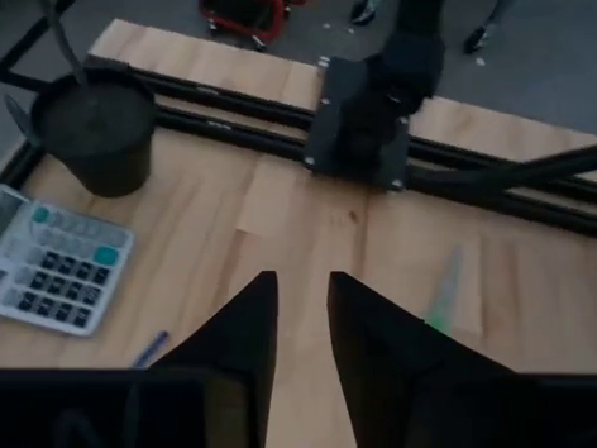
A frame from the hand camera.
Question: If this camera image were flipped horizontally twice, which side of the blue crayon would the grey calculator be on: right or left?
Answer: Left

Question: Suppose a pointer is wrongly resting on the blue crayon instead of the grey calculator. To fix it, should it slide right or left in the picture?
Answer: Left

